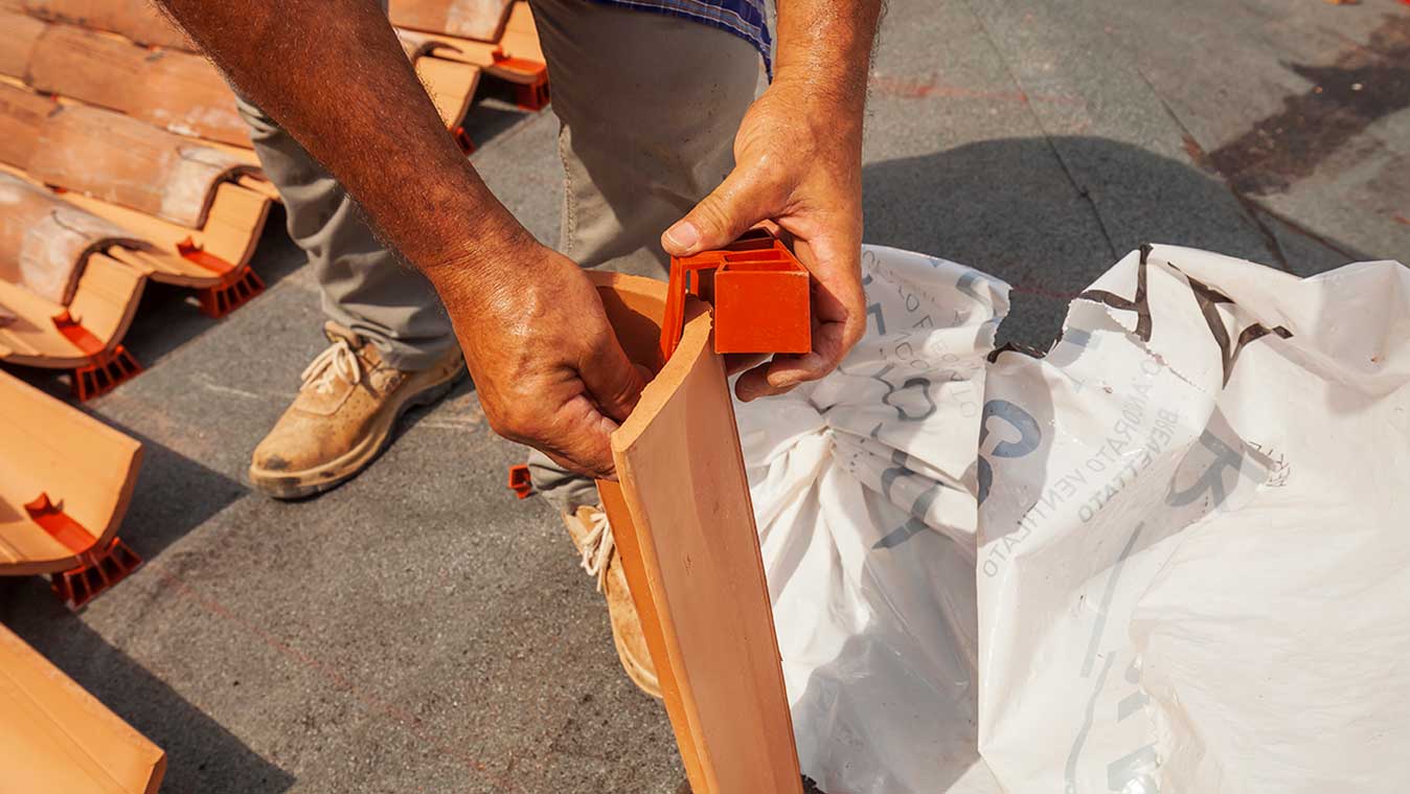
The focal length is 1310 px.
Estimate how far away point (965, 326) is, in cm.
115.0
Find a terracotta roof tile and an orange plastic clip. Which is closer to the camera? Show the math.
Terracotta roof tile: pixel (132, 162), depth: about 175.5 cm
Orange plastic clip: pixel (744, 296), depth: about 84.2 cm
Depths: 84.2 < 175.5
Closer to the camera: orange plastic clip
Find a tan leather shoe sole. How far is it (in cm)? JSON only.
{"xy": [365, 445], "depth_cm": 144.5}
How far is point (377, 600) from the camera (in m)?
1.295
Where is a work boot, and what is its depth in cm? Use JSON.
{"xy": [343, 415], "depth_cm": 143.4}
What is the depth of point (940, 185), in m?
1.663
